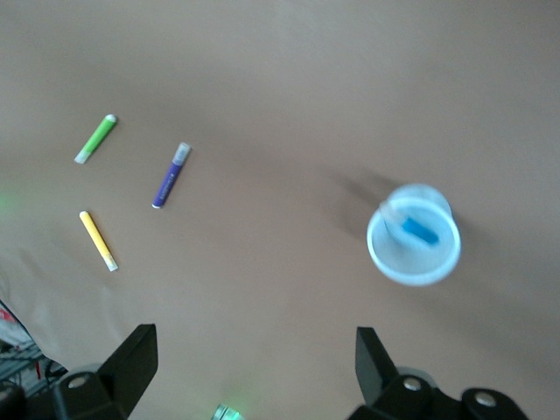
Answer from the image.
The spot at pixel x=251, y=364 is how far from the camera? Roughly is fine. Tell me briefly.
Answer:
The depth of the spot at pixel x=251, y=364 is 609 mm.
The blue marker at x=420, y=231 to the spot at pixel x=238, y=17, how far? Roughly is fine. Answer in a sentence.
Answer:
The real-world distance between the blue marker at x=420, y=231 and the spot at pixel x=238, y=17 is approximately 364 mm.
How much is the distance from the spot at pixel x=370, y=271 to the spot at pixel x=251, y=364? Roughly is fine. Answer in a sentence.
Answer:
In the real scene, the spot at pixel x=370, y=271 and the spot at pixel x=251, y=364 are separated by 296 mm, point to point.
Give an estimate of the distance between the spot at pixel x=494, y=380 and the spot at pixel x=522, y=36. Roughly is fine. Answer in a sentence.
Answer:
The Euclidean distance from the spot at pixel x=494, y=380 to the spot at pixel x=522, y=36 measures 416 mm.
